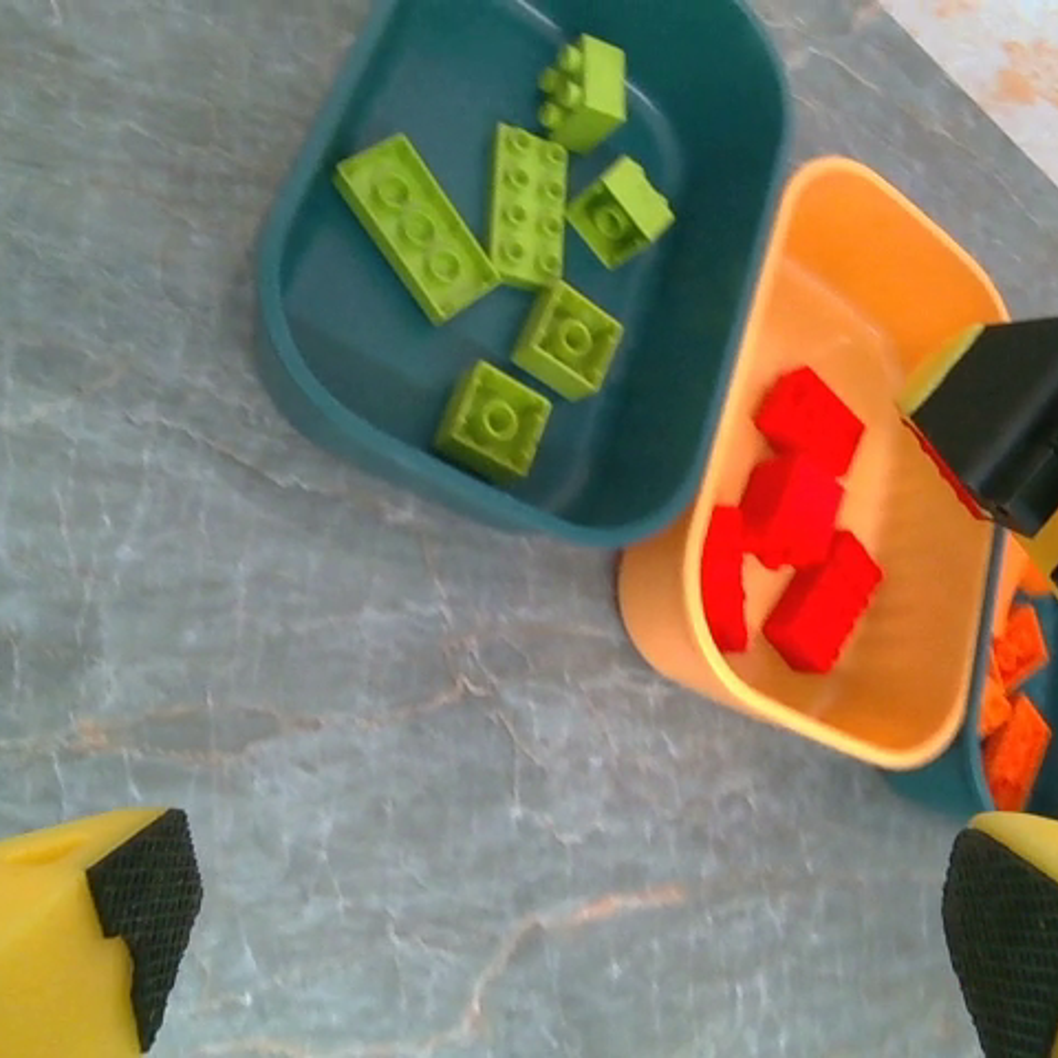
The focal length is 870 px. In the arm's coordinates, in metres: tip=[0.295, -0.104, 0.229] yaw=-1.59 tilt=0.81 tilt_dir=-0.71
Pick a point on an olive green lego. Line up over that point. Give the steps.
Olive green lego: at (397, 199)
Spot straight below the gripper: (198, 728)
Gap right in the picture ≈ 0.058 m
Gap up in the picture ≈ 0.189 m
Picture right, in the arm's axes = (cos(yaw), sin(yaw)) = (cos(-1.59), sin(-1.59)) = (-0.019, -1.000)
Picture up, in the arm's axes = (-sin(yaw), cos(yaw)) = (1.000, -0.019)
Move = gap right × picture right + gap up × picture up = 0.058 × (-0.019, -1.000) + 0.189 × (1.000, -0.019) = (0.188, -0.062) m
Target = tip + move = (0.295, -0.104) + (0.188, -0.062) = (0.483, -0.166) m
Length of the move = √(0.188² + (-0.062)²) = 0.198 m
Lined up already (within 0.02 m)? 0.198 ≥ 0.02, so no
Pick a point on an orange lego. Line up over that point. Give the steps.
Orange lego: at (1019, 651)
Spot straight below the gripper: (198, 728)
Gap right in the picture ≈ 0.405 m
Gap up in the picture ≈ 0.021 m
Picture right, in the arm's axes = (cos(yaw), sin(yaw)) = (cos(-1.59), sin(-1.59)) = (-0.019, -1.000)
Picture up, in the arm's axes = (-sin(yaw), cos(yaw)) = (1.000, -0.019)
Move = gap right × picture right + gap up × picture up = 0.405 × (-0.019, -1.000) + 0.021 × (1.000, -0.019) = (0.013, -0.405) m
Target = tip + move = (0.295, -0.104) + (0.013, -0.405) = (0.308, -0.509) m
Length of the move = √(0.013² + (-0.405)²) = 0.405 m
Lined up already (within 0.02 m)? 0.405 ≥ 0.02, so no
